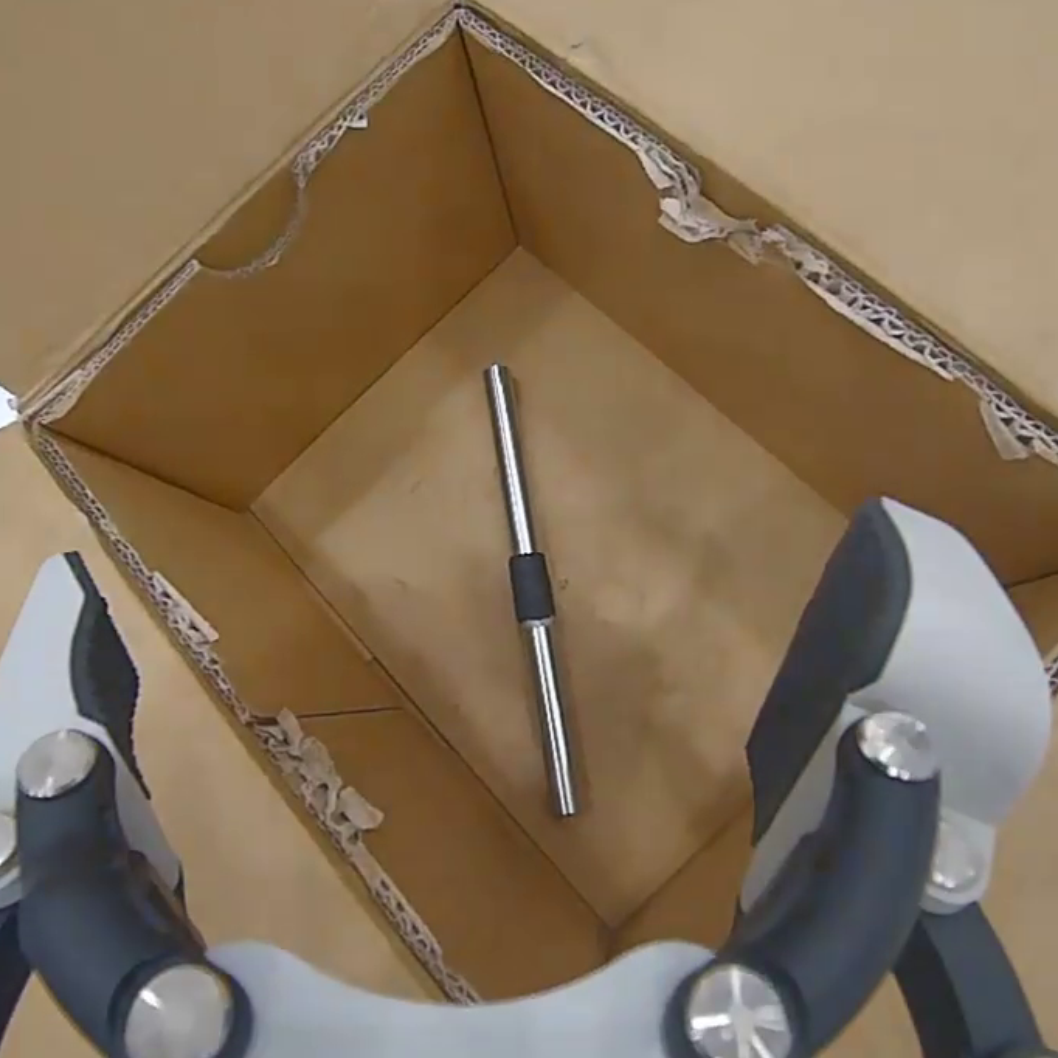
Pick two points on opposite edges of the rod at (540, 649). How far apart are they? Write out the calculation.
True size ≈ 22.8 cm
Opposite edges: (499, 363), (564, 816)
Apparent size = √((564 - 499)² + (816 - 363)²) = 458 px
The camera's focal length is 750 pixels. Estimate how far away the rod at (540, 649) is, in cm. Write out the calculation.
Distance = focal length × true size / apparent size = 750 × 22.8 / 458 = 37.3 cm
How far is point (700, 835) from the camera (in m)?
0.345
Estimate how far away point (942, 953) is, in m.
0.078
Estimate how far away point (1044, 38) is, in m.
0.224
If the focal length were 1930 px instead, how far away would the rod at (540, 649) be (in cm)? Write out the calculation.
Distance = focal length × true size / apparent size = 1930 × 22.8 / 458 = 96.1 cm
